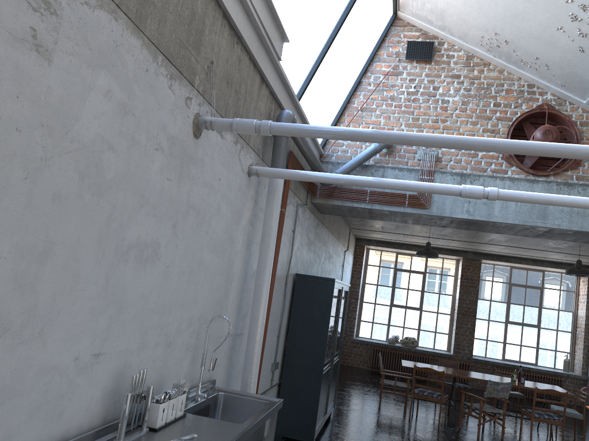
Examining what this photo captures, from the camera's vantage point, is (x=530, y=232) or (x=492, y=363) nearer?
(x=530, y=232)

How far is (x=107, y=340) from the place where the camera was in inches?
106

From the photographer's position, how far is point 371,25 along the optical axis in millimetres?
7390

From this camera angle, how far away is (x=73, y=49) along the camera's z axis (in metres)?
2.18

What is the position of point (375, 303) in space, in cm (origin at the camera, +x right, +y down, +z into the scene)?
(260, 266, 1630)

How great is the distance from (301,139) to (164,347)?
9.86 ft

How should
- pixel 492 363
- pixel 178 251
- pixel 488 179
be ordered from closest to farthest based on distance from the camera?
pixel 178 251
pixel 488 179
pixel 492 363

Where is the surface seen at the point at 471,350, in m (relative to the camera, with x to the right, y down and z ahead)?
(5.14, 3.79, 14.82)

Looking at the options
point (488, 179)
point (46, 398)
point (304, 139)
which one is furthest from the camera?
point (488, 179)

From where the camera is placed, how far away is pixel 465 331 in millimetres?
14935

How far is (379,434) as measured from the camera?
8041 millimetres

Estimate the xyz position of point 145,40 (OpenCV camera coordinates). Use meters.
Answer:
(-0.80, -0.96, 2.73)

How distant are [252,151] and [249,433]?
2508mm

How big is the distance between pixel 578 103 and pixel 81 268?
732cm

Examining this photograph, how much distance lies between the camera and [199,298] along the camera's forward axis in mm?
3884

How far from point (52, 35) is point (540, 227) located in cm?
688

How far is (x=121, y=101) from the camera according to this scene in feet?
8.44

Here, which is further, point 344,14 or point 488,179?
point 488,179

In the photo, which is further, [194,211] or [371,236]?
[371,236]

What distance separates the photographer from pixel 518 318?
607 inches

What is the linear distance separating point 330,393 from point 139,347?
19.0 feet

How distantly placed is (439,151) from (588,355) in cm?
1009

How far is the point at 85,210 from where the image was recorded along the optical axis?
2.39m
